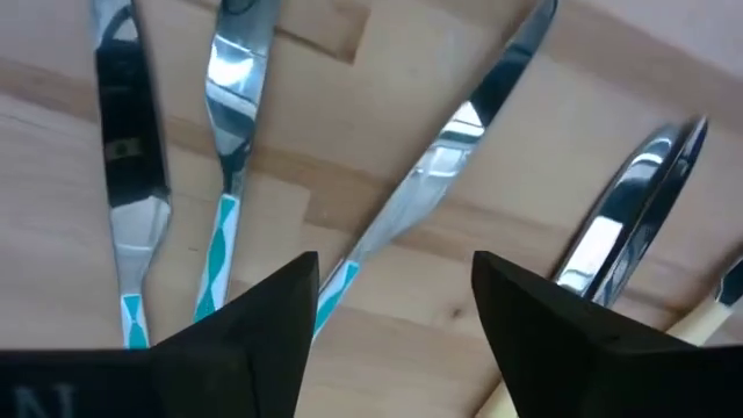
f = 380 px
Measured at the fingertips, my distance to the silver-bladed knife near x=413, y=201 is 4.2 centimetres.
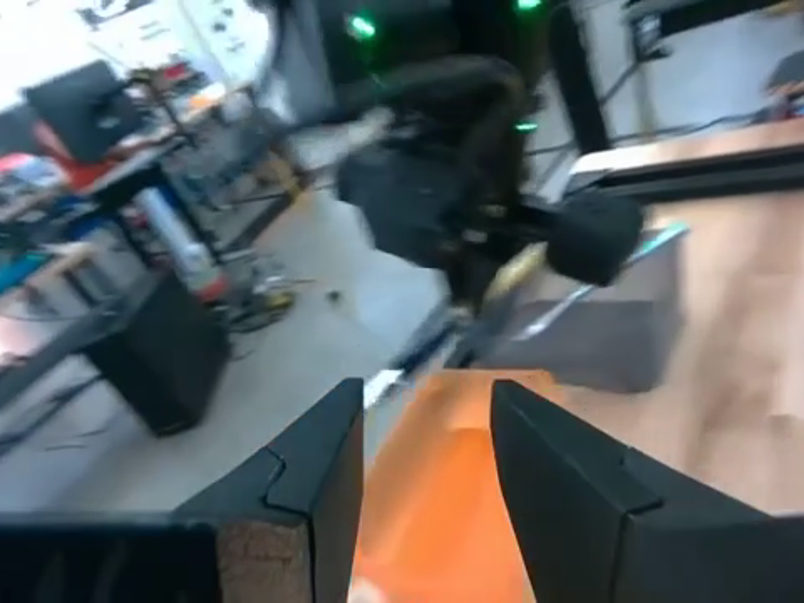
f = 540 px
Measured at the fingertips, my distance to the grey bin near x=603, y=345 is 38.8 centimetres.
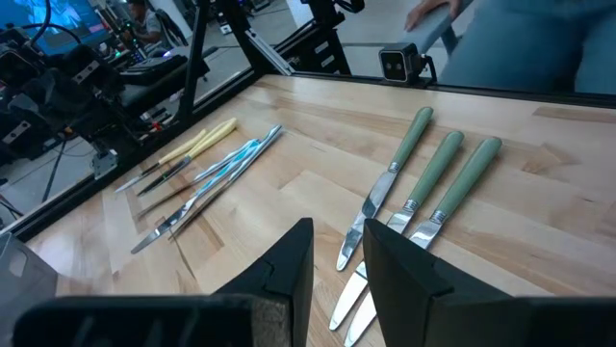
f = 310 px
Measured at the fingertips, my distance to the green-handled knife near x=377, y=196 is 19.7 centimetres.
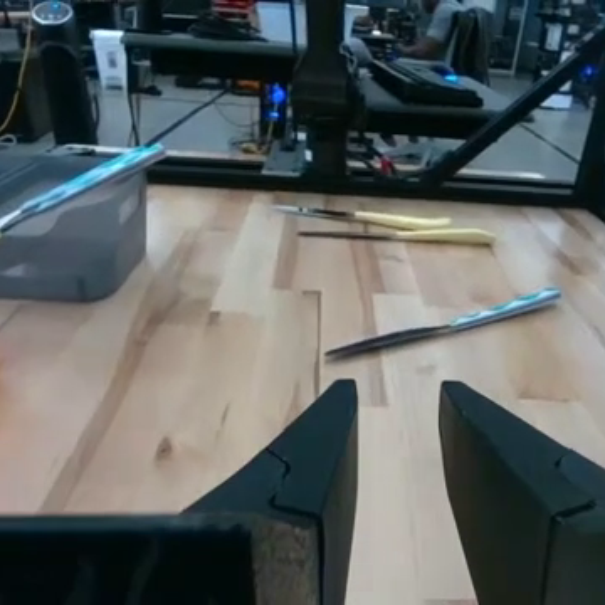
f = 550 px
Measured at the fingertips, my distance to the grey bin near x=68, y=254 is 38.0 centimetres.
